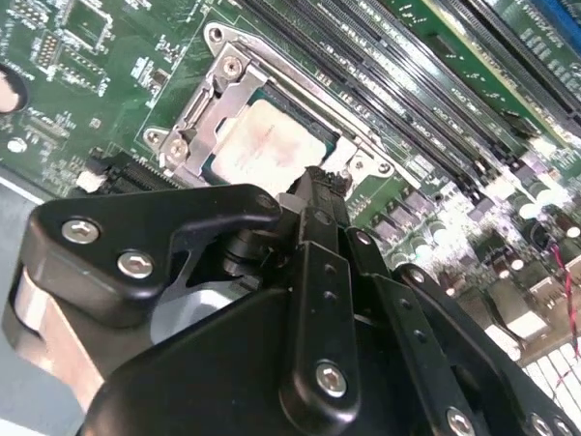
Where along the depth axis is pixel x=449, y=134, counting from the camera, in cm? 16.8 centimeters
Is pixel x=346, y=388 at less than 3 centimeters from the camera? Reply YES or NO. NO
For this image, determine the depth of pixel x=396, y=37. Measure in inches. 5.8 inches
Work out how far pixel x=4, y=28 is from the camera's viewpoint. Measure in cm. 15.8 centimeters
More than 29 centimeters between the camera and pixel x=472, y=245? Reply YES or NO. NO
